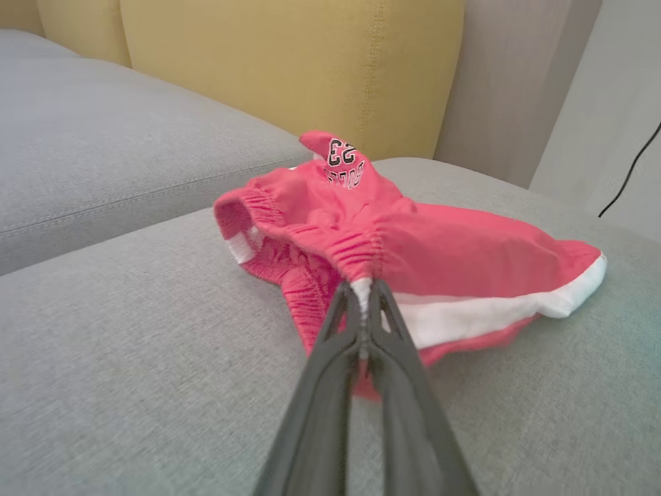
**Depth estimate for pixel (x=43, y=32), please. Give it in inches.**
Around 73.8 in

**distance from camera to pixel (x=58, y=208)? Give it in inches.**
Around 15.3 in

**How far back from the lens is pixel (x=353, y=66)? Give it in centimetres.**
Around 58.2 cm

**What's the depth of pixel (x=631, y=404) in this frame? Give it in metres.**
Around 0.170 m

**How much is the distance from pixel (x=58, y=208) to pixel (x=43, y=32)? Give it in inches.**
Around 87.4 in

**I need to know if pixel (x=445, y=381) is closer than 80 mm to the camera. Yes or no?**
No

